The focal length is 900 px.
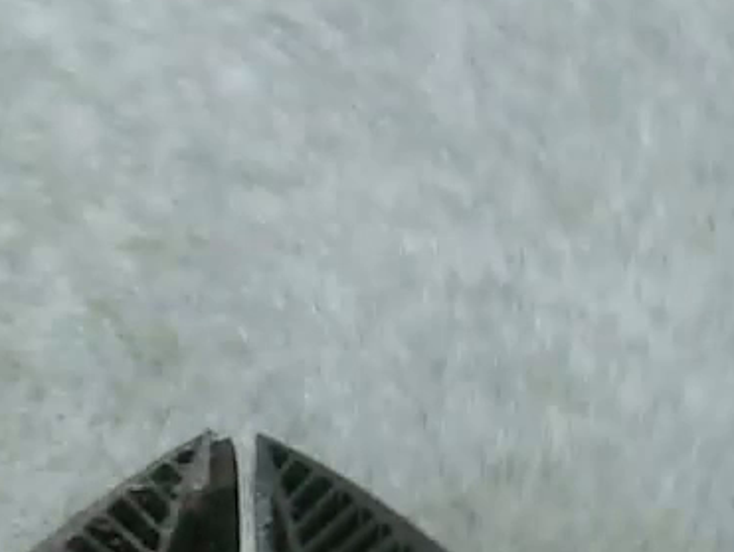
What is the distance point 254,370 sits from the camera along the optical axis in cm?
21.3

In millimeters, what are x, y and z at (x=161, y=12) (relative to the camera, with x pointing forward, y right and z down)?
(244, -55, -71)

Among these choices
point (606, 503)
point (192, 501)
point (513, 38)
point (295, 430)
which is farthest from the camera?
point (513, 38)

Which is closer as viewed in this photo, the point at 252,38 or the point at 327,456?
the point at 327,456

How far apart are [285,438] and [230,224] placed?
56 millimetres

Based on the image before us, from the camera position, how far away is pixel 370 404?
0.222 m

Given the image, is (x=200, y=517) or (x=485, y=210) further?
(x=485, y=210)

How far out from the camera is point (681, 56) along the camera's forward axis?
1.043 ft

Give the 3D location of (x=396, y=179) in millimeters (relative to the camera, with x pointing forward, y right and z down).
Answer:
(253, 8, -27)

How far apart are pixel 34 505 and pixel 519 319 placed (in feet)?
0.445

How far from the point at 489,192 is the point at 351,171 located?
0.140 feet

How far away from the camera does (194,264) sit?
0.219 meters

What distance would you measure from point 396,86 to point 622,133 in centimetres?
7.7

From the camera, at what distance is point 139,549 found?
10.2cm

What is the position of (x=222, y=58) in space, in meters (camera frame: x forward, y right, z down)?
(0.246, -0.039, -0.059)

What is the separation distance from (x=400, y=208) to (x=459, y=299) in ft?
0.098

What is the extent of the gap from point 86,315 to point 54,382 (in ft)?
0.058

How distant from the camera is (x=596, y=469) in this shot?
241 mm

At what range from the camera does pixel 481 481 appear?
226 mm

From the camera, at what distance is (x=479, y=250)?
0.254 m

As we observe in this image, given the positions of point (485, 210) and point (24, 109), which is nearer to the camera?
point (24, 109)

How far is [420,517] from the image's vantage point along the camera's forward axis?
21.6 centimetres

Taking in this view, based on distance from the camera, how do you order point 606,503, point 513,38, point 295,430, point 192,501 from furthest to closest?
point 513,38 → point 606,503 → point 295,430 → point 192,501
